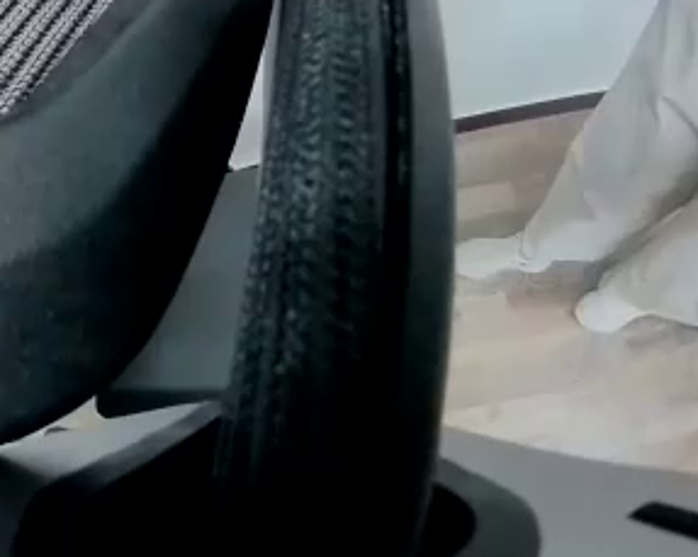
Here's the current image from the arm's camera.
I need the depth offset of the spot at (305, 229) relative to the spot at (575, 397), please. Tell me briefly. About -78.1 cm.
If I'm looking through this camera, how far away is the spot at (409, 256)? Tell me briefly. It's 6.6 cm away.
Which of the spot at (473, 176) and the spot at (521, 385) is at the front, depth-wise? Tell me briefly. the spot at (521, 385)
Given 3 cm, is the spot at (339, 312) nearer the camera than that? no
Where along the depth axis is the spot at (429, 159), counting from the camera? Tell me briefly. 6.7 cm, roughly.
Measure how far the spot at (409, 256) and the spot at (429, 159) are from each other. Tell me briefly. Around 1.9 cm.
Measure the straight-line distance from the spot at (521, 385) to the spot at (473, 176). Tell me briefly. I'd say 57.3 cm.
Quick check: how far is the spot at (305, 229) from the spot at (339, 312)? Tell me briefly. Around 1.6 cm.
